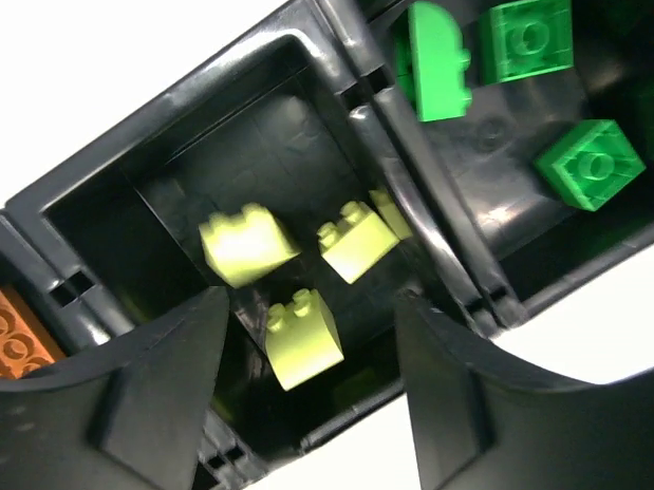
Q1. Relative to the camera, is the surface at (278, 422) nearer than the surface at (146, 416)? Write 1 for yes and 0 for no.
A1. 0

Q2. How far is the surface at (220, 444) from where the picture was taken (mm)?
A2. Roughly 160 millimeters.

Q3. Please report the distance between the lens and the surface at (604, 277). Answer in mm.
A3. Roughly 242 millimeters.

